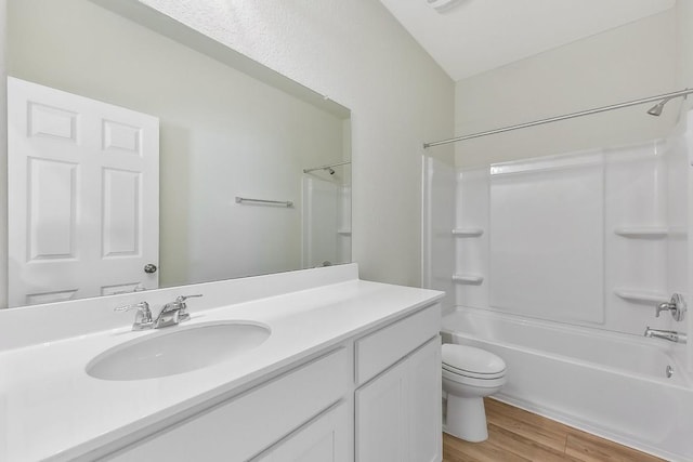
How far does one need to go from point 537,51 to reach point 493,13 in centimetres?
71

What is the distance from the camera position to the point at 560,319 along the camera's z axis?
2.29 meters

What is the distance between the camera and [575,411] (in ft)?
5.63

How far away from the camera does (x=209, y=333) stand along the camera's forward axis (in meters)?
0.93

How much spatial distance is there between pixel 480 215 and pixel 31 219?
2.80 m

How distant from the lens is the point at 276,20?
128 cm

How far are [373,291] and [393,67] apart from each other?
151 cm

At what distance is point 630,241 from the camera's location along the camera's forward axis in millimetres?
2074

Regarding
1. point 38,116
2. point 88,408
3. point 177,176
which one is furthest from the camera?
point 177,176

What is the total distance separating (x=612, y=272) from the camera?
2129 mm

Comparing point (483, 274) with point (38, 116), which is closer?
point (38, 116)

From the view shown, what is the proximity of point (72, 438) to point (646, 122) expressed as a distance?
3093mm

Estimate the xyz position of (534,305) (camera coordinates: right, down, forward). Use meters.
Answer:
(1.50, 0.60, 2.42)

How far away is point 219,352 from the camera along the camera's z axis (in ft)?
3.04

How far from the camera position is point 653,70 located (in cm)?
204

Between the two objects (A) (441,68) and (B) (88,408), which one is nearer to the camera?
(B) (88,408)

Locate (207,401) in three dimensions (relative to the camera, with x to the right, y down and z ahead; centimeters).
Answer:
(-25, 31, 56)

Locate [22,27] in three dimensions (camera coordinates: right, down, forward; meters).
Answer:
(-0.80, -0.50, 0.75)

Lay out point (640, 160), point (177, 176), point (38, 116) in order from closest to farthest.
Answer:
point (38, 116) → point (177, 176) → point (640, 160)

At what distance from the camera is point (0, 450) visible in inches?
14.5

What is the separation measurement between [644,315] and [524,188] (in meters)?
1.14

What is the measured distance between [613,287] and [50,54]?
3.07 metres
